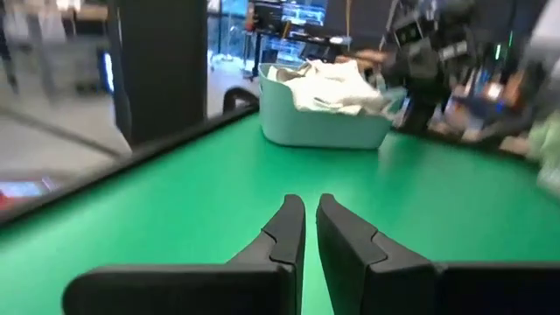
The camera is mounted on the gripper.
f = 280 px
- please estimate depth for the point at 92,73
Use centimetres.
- Estimated at 326.8 cm.
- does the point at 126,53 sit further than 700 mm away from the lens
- Yes.
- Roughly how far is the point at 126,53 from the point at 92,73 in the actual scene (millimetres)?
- approx 2025 mm
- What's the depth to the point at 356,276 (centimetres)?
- 6.3 cm from the camera.
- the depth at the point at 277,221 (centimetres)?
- Close to 8.0 cm.
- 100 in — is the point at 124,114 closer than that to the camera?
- Yes.
